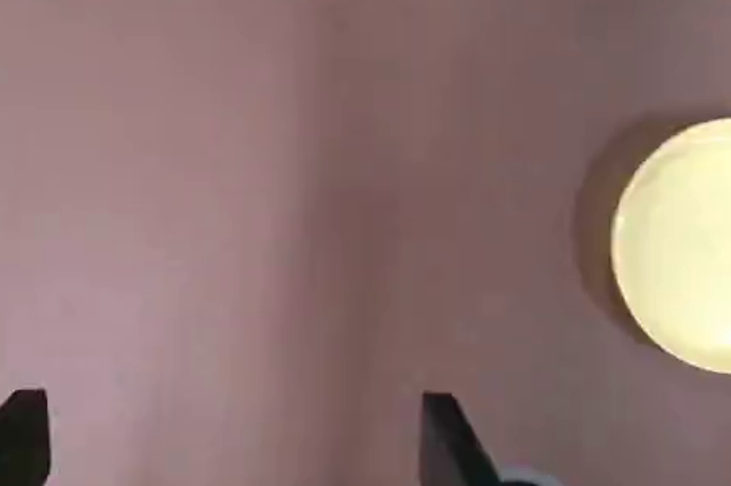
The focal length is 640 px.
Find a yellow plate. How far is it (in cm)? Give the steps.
Pixel: (702, 220)
Endpoints: (701, 124), (701, 367)
Size in pixels = 367 - 124 = 243 px
True size ≈ 17.8 cm
Distance = focal length * true size / size in pixels = 640 * 17.8 / 243 = 46.9 cm
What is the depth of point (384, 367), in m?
0.470
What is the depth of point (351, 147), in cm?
47.0
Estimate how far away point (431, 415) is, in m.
0.128
